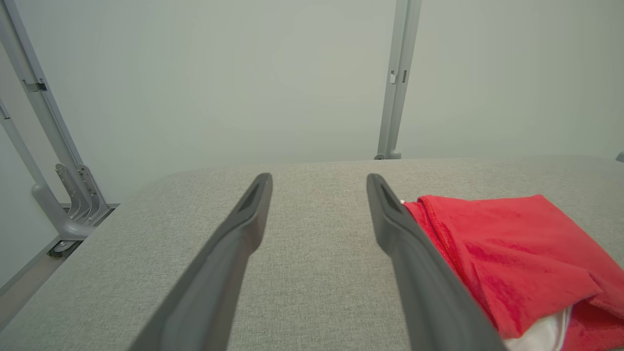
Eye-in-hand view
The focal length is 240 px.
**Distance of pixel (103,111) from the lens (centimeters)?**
About 68.6 centimeters.

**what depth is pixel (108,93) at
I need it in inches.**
Pixel (108,93) sits about 26.1 inches away.

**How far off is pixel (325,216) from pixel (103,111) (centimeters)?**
About 77.5 centimeters, straight-line.

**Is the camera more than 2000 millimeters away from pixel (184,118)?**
nope

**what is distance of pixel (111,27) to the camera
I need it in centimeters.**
Close to 58.6 centimeters.

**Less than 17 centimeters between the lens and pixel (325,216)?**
nope

